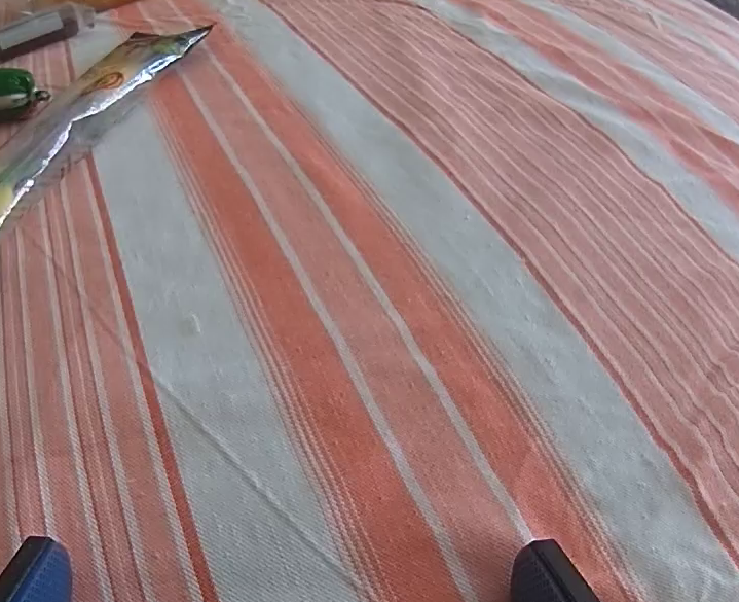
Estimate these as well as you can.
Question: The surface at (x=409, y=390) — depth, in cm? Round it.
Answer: 15 cm

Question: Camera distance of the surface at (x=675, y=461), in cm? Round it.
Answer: 14 cm

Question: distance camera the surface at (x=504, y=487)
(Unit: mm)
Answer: 130 mm

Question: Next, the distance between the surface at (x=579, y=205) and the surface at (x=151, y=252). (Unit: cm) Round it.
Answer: 14 cm

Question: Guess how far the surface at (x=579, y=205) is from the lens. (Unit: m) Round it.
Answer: 0.21 m

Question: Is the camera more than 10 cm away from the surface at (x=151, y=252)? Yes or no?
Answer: Yes

